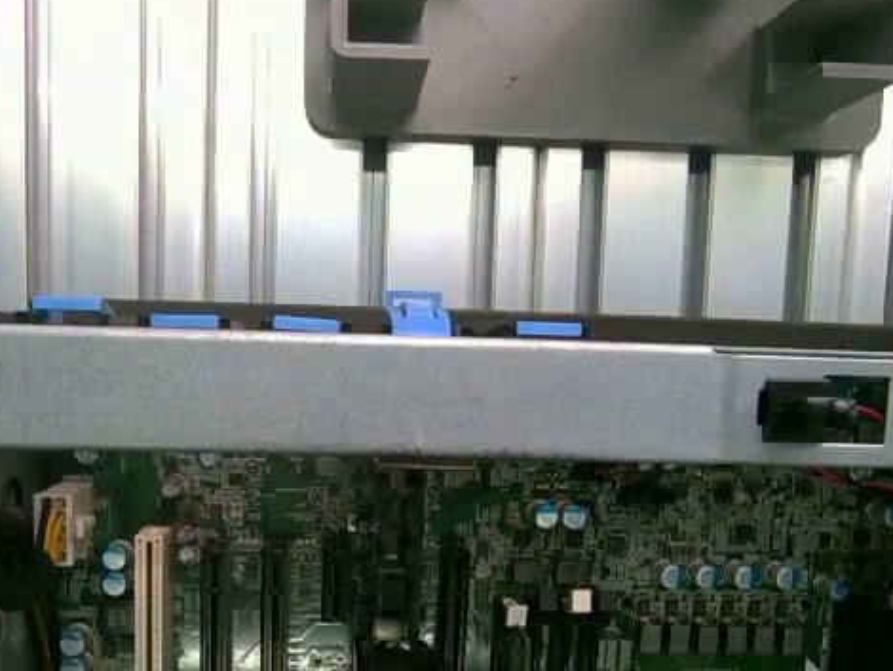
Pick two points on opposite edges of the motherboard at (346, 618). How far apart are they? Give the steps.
Real span ≈ 27.2 cm
Edge pixels: (62, 608), (827, 637)
Span in the image = √((827 - 62)² + (637 - 608)²) = 766 px
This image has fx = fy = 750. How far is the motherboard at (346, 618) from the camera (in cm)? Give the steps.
Distance = focal length · real span / span in the image = 750 · 27.2 / 766 = 26.6 cm
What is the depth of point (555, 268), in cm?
27.2
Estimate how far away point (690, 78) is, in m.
0.264
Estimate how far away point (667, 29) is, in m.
0.261
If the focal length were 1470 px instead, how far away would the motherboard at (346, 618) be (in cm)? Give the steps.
Distance = focal length · real span / span in the image = 1470 · 27.2 / 766 = 52.2 cm
